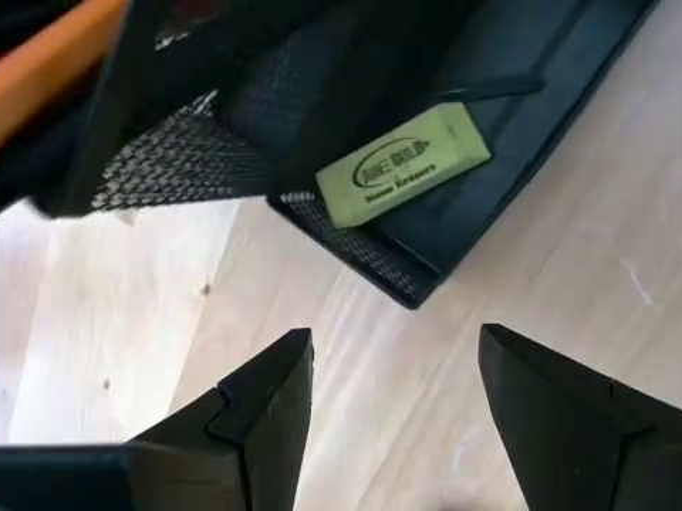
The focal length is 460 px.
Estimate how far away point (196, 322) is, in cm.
19.4
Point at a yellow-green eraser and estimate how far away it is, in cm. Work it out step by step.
Pixel: (404, 163)
Opposite edges: (325, 202), (475, 126)
Span in pixels = √((475 - 325)² + (202 - 126)²) = 168 px
Physical span ≈ 5.1 cm
Depth = focal length × physical span / span in pixels = 460 × 5.1 / 168 = 14.0 cm
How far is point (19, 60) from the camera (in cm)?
6.3
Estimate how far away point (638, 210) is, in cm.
12.7
